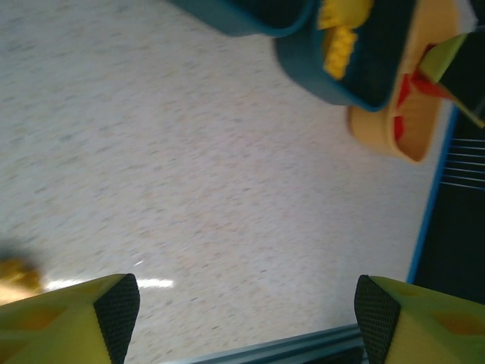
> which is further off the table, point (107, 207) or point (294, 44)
point (294, 44)
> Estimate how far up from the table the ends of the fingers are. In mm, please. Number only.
178
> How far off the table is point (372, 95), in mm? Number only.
48
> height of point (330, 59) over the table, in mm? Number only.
22
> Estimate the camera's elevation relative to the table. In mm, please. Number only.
243
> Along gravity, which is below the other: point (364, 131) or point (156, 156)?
point (156, 156)
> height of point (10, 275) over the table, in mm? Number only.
28
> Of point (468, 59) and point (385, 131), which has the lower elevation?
point (385, 131)
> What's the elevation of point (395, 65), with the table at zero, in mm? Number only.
64
